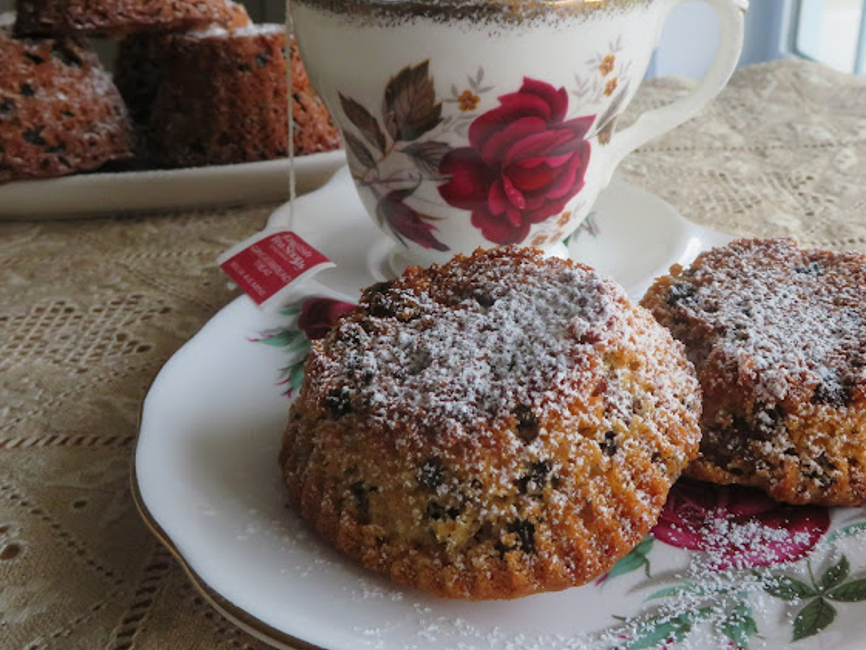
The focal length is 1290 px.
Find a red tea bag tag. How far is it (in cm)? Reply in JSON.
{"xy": [272, 264], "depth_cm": 28.9}
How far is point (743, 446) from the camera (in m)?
0.235
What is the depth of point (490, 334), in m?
0.231
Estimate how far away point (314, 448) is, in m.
0.227
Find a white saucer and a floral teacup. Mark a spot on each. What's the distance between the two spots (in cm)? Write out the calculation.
White saucer: at (601, 243), depth: about 32.5 cm
Floral teacup: at (491, 85), depth: about 28.2 cm
Gap across the image: about 4.4 cm
Depth gap = 32.5 - 28.2 = 4.3 cm
Straight-line distance = sqrt(gap across the image^2 + depth gap^2) = sqrt(4.4^2 + 4.3^2) = 6.2 cm
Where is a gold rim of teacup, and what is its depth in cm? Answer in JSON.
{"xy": [477, 3], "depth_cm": 27.2}
